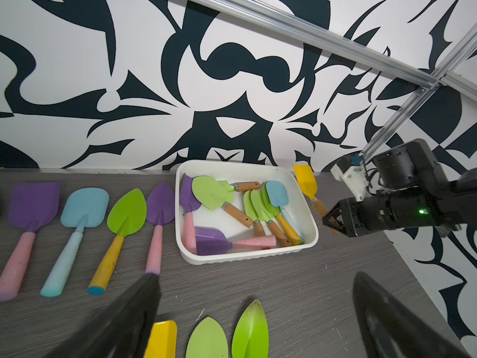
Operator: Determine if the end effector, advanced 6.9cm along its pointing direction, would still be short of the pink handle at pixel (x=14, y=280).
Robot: Yes
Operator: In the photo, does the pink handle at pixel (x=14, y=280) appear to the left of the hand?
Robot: Yes
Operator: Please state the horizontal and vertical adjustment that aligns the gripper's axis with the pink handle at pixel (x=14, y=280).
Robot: Left by 35.9cm / down by 18.4cm
